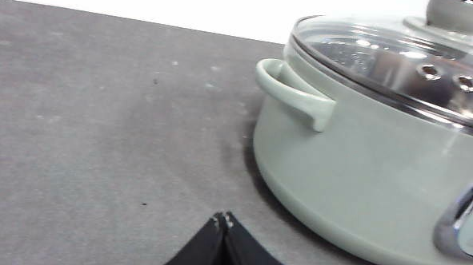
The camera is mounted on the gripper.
Along where the gripper points, the separation between its tips and the steamer at column 369, row 183 is 104 millimeters.
In the photo, the steamer at column 369, row 183 is found to the right of the gripper.
